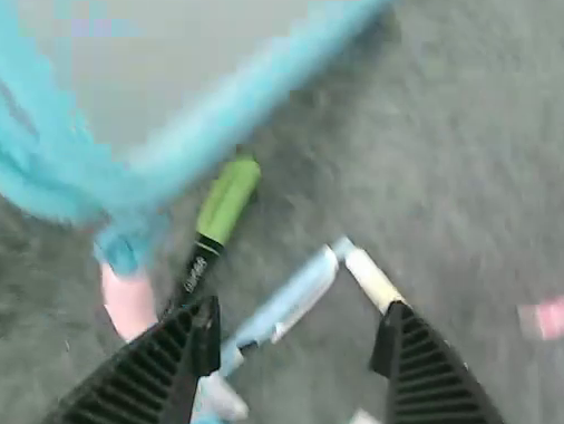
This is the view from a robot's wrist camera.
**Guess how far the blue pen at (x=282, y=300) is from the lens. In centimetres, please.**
About 23.1 centimetres

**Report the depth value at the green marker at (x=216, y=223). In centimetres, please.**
About 22.3 centimetres

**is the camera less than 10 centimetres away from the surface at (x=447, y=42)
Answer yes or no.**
No

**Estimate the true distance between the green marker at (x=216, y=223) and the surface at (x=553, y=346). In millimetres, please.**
About 184 millimetres

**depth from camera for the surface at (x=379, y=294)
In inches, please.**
About 9.4 inches

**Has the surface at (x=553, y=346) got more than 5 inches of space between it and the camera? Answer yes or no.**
Yes

